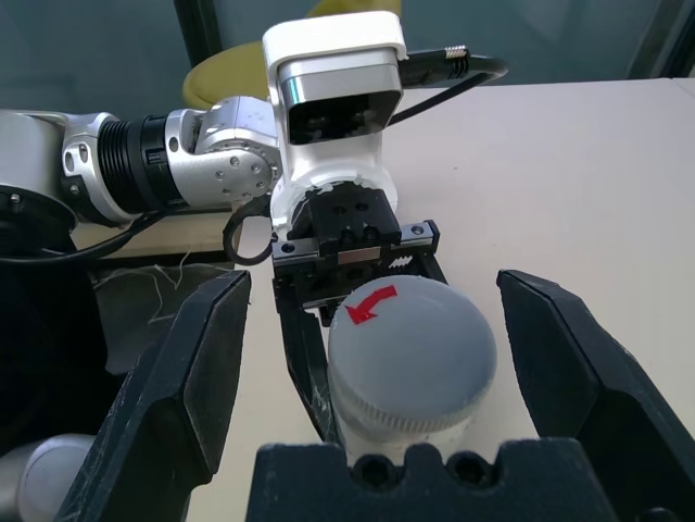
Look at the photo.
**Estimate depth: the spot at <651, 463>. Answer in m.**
0.068 metres

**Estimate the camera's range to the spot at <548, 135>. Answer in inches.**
21.1 inches

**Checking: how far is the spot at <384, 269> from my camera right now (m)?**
0.200 metres

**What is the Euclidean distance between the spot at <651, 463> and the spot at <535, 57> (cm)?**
146.1 centimetres

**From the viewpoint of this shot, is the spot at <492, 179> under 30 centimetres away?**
No

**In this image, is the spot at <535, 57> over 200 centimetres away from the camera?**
No

